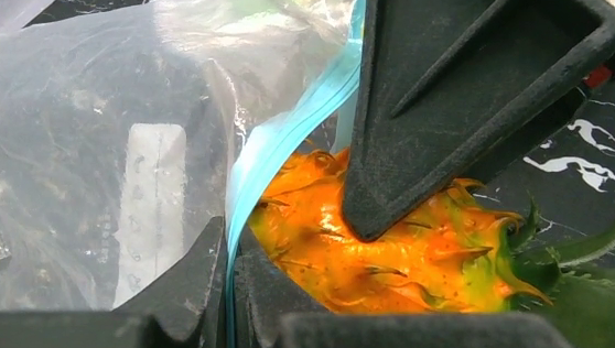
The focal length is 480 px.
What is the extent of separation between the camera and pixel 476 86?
13.2 cm

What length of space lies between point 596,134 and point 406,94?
1.173ft

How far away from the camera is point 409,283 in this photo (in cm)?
14.0

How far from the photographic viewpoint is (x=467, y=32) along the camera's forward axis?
0.126 meters

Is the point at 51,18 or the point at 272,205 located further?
the point at 51,18

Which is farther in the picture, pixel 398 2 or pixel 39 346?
pixel 398 2

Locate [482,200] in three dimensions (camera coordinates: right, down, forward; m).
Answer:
(0.136, 0.021, 0.398)

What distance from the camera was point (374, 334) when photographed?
35mm

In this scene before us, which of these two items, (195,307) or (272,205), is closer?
(195,307)

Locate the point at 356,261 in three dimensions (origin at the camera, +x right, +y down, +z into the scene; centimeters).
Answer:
(1.3, 2.5, 13.9)

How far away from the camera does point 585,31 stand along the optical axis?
0.391ft

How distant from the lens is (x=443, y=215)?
0.502ft

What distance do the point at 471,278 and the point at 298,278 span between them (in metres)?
0.051

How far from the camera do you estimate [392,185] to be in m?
0.138

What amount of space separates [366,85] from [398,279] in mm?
56

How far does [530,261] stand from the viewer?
0.533 feet

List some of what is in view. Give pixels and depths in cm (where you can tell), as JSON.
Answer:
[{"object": "pineapple", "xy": [375, 248], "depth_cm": 14.2}, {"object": "blue-teal zipper", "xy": [286, 128]}]
